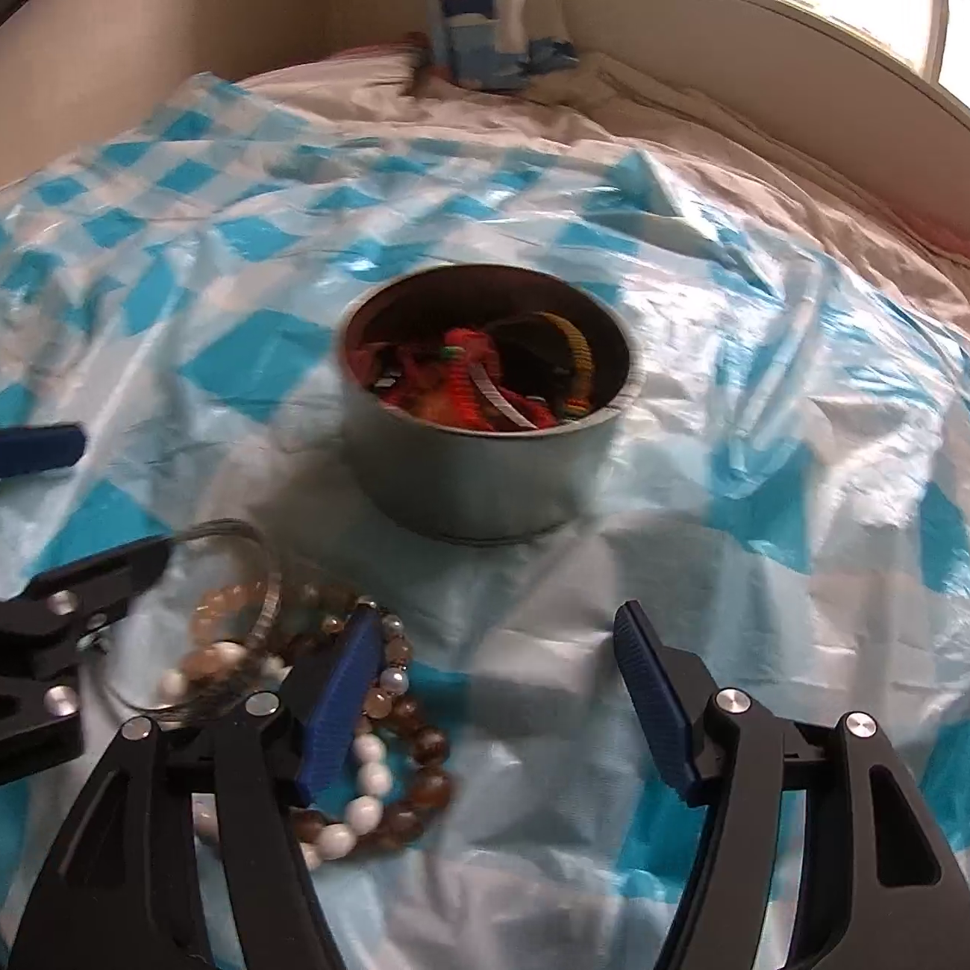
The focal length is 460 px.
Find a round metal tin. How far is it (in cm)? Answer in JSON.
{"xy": [483, 477], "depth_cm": 12.1}
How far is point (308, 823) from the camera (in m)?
0.082
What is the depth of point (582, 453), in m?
0.123
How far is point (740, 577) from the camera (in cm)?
12.4
